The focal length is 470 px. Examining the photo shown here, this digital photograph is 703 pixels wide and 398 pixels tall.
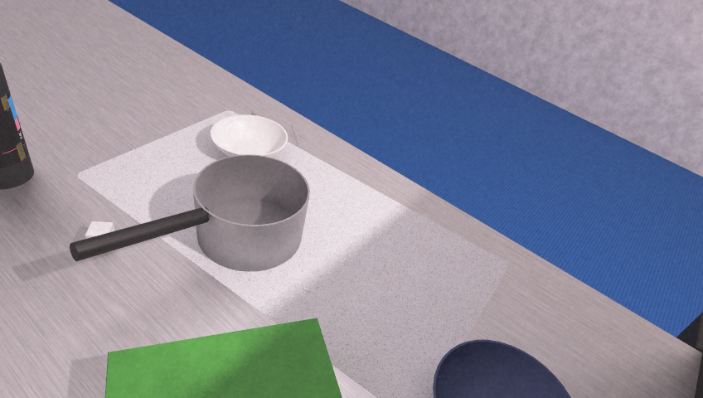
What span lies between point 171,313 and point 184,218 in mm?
127

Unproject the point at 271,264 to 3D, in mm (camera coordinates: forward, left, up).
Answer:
(697, 120, -97)

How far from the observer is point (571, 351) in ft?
2.244

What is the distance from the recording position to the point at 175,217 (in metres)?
0.608

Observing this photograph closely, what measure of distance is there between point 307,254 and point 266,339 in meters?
0.217

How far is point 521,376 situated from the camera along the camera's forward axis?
0.615m

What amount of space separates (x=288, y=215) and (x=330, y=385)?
350 millimetres

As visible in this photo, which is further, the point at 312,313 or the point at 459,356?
the point at 312,313

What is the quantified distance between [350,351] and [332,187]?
0.350 meters

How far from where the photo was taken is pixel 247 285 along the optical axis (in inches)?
26.46

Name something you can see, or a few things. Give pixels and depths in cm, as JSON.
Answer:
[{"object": "pot", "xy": [233, 200], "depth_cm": 79.9}, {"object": "bowl", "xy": [249, 136], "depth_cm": 95.6}]

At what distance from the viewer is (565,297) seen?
2.520ft

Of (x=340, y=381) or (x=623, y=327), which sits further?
(x=623, y=327)

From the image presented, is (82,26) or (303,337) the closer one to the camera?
(303,337)

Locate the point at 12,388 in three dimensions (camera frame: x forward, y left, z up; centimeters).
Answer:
(50.9, 37.0, -20.7)

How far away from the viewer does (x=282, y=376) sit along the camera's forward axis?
50.6cm

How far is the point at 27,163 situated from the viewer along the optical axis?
0.748 metres

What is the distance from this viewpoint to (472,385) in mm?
606
